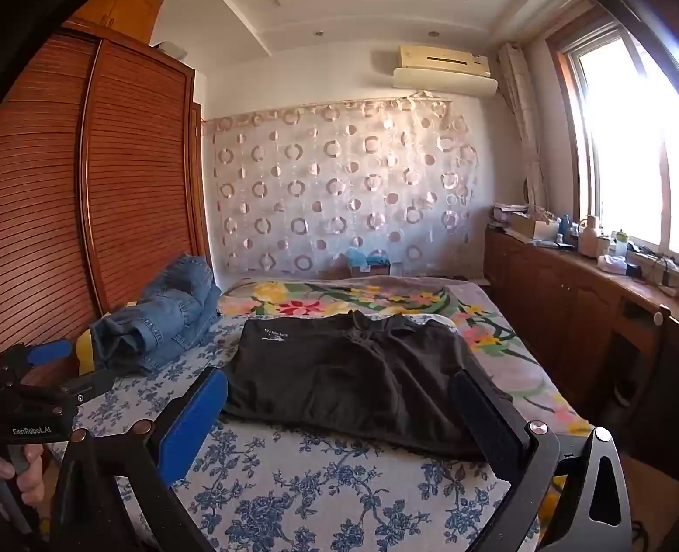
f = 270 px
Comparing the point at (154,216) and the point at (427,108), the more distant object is the point at (427,108).
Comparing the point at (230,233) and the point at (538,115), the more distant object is the point at (230,233).
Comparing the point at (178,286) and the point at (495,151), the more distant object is the point at (495,151).
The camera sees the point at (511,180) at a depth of 6.2ft.
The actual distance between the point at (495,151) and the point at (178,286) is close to 7.9ft.
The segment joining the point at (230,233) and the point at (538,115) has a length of 9.3ft.
